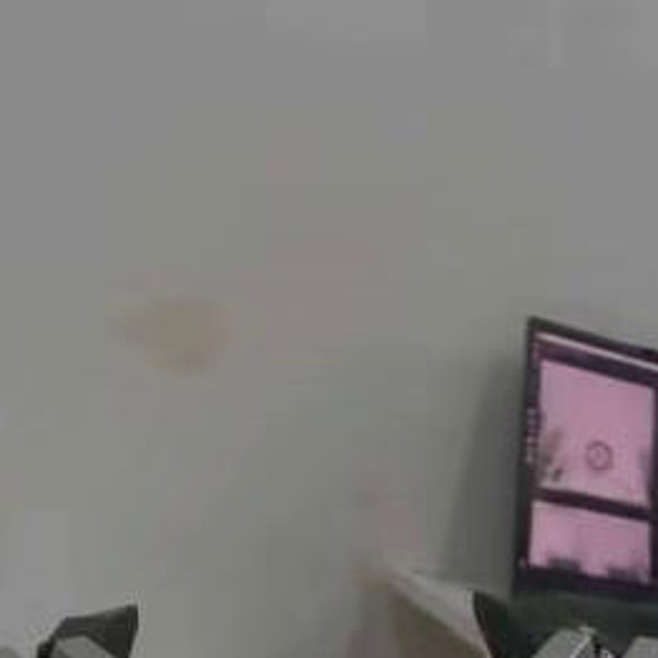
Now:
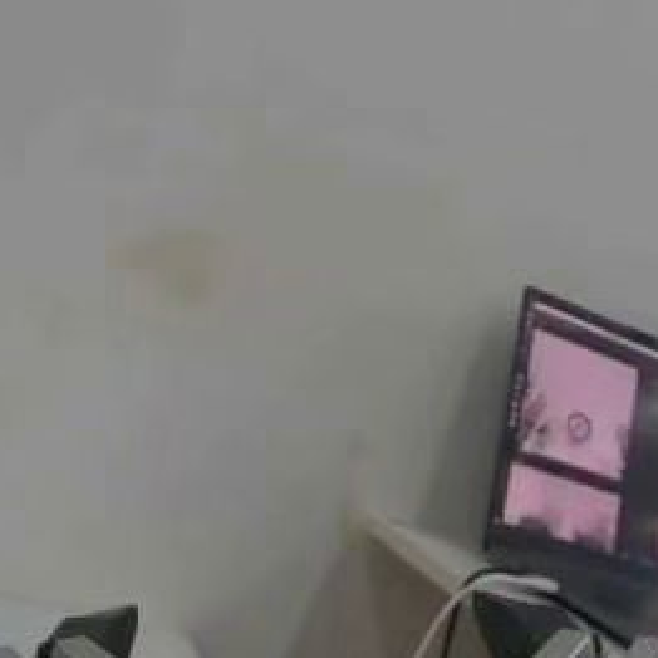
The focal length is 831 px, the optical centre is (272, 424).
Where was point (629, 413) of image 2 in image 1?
[649, 435]
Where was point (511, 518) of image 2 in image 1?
[537, 559]
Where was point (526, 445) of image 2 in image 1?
[546, 481]
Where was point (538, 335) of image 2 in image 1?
[546, 366]
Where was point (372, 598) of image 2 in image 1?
[404, 654]
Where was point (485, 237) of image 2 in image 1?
[481, 272]
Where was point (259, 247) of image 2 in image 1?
[251, 308]
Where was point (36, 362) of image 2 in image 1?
[34, 449]
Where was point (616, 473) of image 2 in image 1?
[642, 499]
